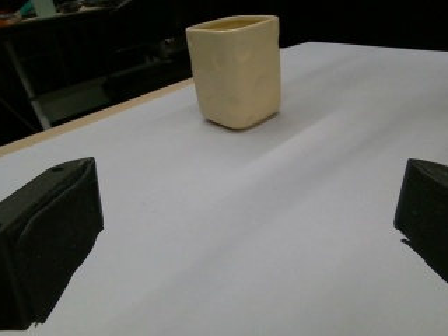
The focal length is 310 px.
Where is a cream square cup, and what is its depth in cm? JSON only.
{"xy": [234, 51], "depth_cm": 29.9}
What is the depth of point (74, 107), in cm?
158.3
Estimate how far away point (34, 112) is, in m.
1.577
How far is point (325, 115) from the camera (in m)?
0.365
